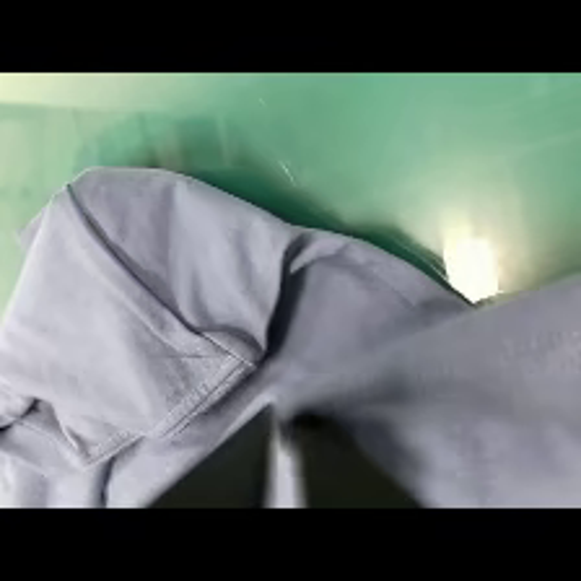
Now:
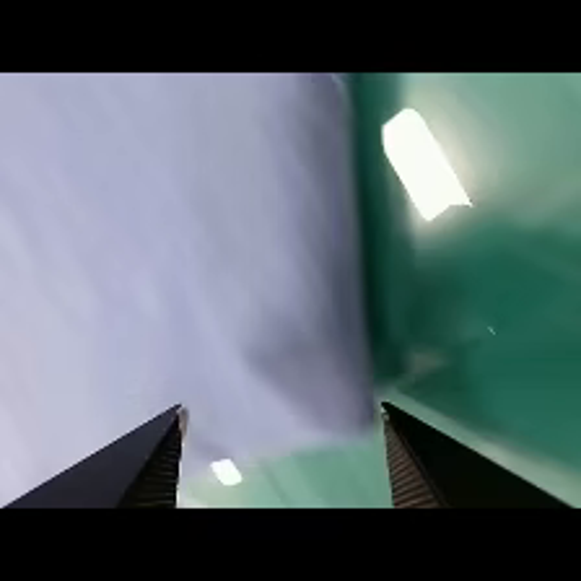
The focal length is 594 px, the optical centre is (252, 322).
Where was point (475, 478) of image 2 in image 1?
on the gripper
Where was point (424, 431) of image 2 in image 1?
on the gripper
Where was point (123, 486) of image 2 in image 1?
on the gripper
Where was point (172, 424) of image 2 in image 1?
on the gripper
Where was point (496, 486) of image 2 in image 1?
on the gripper
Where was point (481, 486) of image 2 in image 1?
on the gripper
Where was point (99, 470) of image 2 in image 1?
on the gripper
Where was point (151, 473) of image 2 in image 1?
on the gripper
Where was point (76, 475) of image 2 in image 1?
on the gripper
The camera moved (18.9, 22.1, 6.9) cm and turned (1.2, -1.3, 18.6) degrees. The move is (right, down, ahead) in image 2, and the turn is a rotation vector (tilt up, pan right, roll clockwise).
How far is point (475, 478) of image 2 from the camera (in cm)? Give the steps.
Match in image 1: it moves with the camera, so can't triangulate
Estimated depth ≈ 13.8 cm
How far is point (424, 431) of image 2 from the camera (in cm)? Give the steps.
Match in image 1: it moves with the camera, so can't triangulate
Estimated depth ≈ 16.9 cm
